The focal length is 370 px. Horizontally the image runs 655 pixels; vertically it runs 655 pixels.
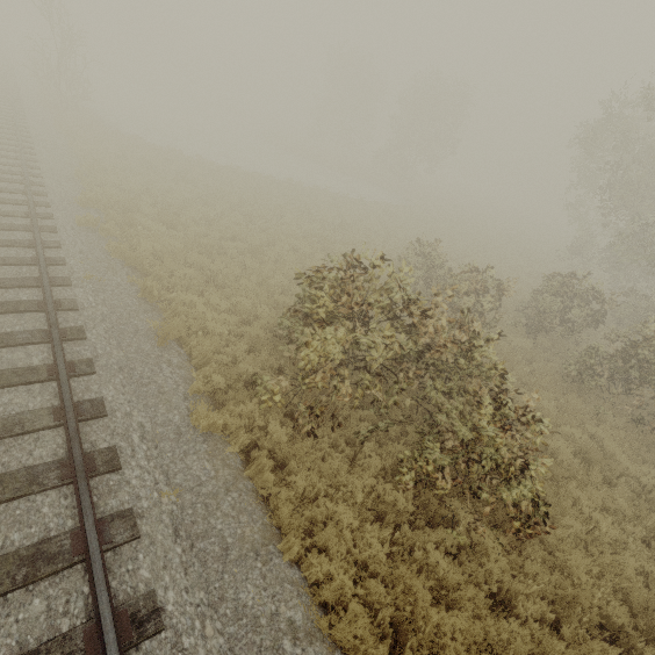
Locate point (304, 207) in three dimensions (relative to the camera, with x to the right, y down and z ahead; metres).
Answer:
(-1.36, -7.08, 21.75)

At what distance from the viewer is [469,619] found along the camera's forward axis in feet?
16.1

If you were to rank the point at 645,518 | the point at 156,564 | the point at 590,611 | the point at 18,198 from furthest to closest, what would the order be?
the point at 18,198 > the point at 645,518 > the point at 590,611 > the point at 156,564

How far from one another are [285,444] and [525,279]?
67.1 ft

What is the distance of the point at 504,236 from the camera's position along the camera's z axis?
112ft

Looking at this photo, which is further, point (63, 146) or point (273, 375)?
point (63, 146)

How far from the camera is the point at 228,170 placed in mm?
24151

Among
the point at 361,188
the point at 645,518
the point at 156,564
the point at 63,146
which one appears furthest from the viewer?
the point at 361,188

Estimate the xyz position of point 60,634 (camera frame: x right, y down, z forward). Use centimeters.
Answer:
(-255, 293, 350)

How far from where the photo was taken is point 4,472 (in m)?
4.58

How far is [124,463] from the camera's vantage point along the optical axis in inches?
203

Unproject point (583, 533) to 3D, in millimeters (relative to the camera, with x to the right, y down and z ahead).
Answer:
(4733, 3812, 7031)

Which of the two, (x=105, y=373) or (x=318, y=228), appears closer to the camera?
(x=105, y=373)

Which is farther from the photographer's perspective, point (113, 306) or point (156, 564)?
point (113, 306)

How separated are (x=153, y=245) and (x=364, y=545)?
9919mm

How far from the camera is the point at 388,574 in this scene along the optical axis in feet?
17.4

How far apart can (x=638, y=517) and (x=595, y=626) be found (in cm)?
340

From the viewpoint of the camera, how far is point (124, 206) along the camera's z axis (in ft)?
45.3

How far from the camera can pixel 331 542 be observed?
5.51m

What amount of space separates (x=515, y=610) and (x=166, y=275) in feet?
34.4

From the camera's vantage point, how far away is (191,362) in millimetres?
7951
